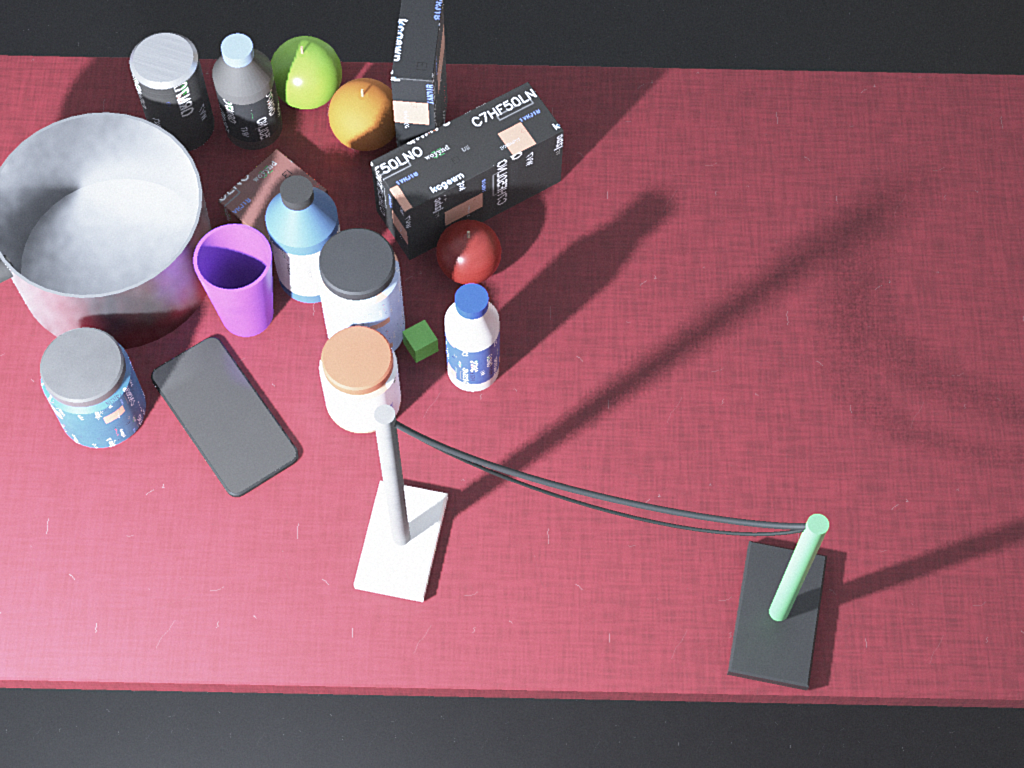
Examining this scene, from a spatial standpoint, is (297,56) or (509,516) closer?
(509,516)

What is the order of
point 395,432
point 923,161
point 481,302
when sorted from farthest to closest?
point 923,161
point 481,302
point 395,432

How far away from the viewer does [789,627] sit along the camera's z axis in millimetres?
1640

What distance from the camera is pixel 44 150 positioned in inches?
69.36

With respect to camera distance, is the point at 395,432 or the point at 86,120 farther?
the point at 86,120

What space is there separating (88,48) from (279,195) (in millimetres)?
1406

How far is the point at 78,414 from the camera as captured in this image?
164.9 cm

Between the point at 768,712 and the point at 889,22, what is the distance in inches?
46.64

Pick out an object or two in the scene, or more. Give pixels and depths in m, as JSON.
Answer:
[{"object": "cube", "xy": [420, 341], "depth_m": 1.748}, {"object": "can", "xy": [173, 87], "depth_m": 1.758}]

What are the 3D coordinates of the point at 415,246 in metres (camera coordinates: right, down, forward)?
(-0.095, -0.135, 1.795)

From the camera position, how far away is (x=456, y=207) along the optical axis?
177.5cm

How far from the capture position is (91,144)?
1786 millimetres

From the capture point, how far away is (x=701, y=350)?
1773 mm

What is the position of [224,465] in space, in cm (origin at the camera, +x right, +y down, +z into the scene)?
(-26.9, 7.6, 171.0)

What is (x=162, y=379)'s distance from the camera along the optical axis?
68.78 inches

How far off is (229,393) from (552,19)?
4.722 ft

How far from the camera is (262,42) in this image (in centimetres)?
297.9

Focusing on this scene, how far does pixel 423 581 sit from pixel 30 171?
0.554m
